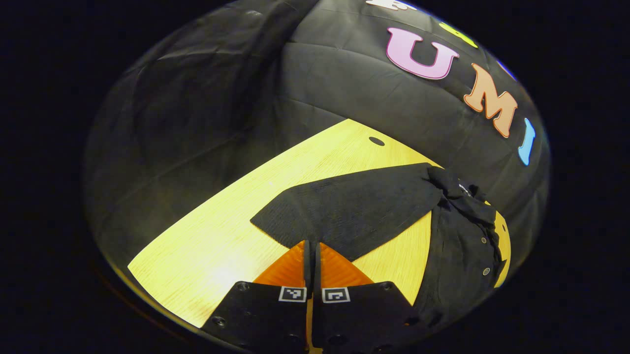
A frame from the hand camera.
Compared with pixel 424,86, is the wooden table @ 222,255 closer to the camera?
yes
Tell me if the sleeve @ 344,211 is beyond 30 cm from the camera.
no
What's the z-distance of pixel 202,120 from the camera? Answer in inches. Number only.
13.5
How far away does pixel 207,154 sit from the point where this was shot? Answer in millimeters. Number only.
427
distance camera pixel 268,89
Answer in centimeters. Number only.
57.3
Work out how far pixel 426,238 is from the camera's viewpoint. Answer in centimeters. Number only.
17.4
